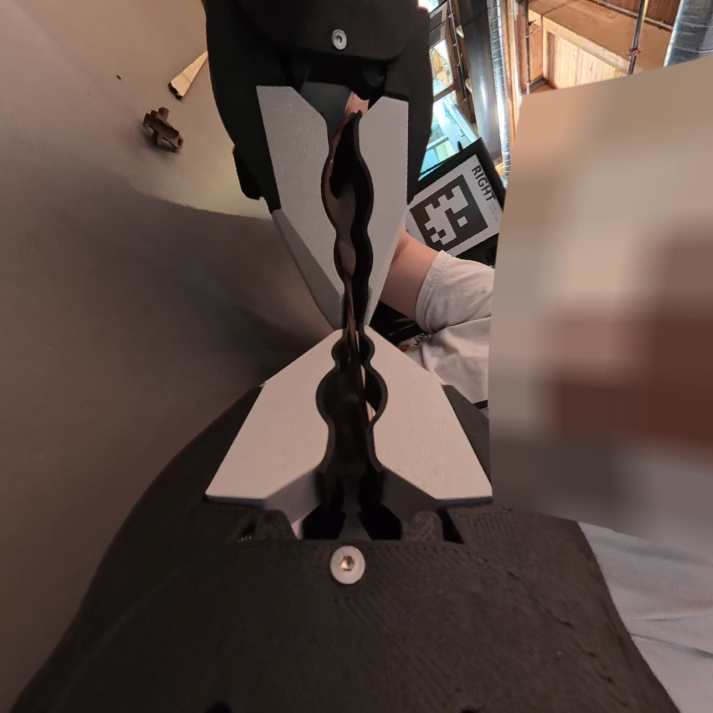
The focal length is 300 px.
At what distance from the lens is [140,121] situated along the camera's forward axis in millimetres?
162

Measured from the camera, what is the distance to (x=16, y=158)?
103 mm

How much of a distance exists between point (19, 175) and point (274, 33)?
0.100 m

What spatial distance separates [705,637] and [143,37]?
596 millimetres

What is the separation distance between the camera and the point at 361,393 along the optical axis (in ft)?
0.398

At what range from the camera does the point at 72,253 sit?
0.109 meters

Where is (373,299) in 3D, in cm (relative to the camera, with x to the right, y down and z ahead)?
(0.8, -2.9, 15.0)

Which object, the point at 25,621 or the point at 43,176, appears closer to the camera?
the point at 25,621

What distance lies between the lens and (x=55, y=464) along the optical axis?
8.6 cm

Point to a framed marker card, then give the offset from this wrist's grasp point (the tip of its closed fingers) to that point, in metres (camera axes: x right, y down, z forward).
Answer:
(455, 210), offset (0.259, -0.367, 0.628)

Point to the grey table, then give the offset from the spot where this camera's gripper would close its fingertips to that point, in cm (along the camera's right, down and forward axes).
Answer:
[96,308], offset (-9.5, -0.3, -4.3)

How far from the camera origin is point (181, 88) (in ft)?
0.658

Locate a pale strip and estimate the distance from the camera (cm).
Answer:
[187,79], 21.1 cm

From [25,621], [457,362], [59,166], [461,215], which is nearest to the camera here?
[25,621]

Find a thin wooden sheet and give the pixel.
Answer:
(353, 321)

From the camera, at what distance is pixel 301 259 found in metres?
0.134

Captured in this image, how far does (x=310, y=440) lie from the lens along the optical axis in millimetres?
77

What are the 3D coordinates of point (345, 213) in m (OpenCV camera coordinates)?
(-0.006, -0.078, 0.163)

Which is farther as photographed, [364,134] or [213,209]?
[213,209]

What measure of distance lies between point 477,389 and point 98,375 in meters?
0.352

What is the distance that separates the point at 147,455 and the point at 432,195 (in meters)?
0.872
